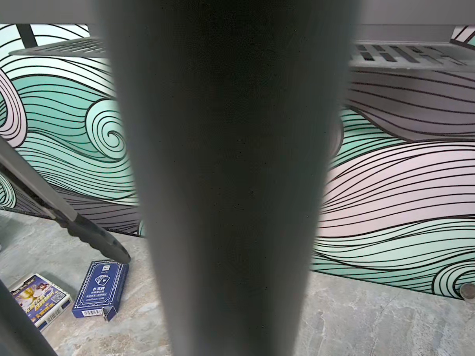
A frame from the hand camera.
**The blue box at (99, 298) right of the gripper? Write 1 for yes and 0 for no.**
0

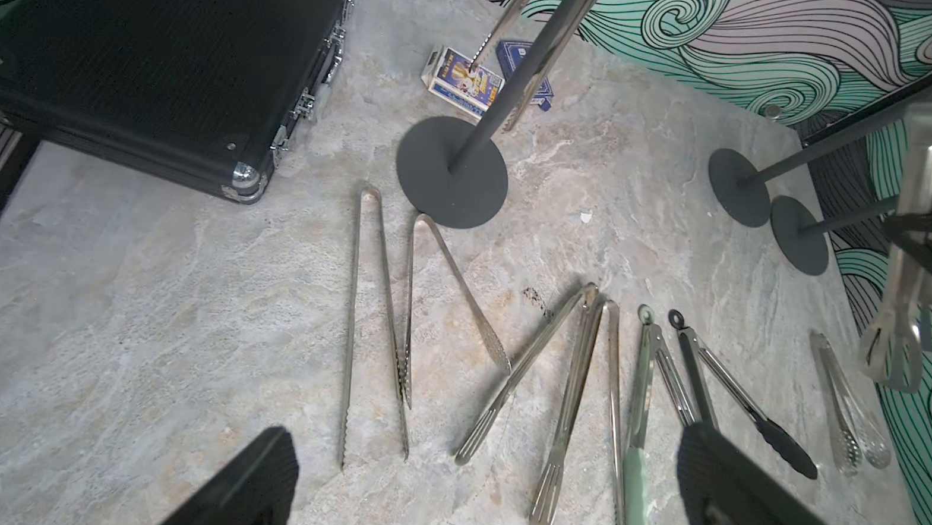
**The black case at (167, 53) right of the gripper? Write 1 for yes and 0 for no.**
0

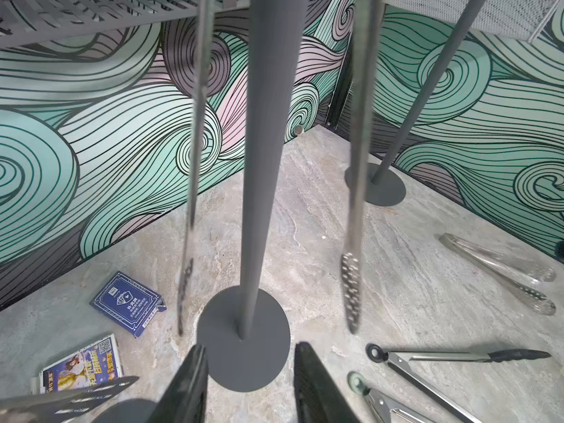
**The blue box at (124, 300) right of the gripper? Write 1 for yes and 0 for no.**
0

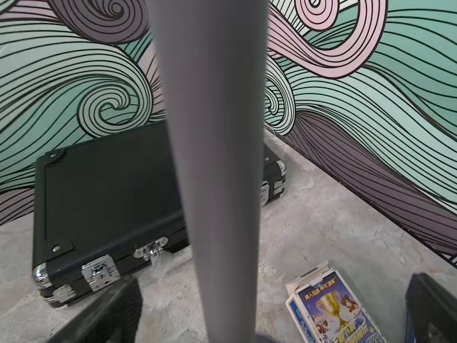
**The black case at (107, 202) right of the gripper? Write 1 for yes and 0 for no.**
0

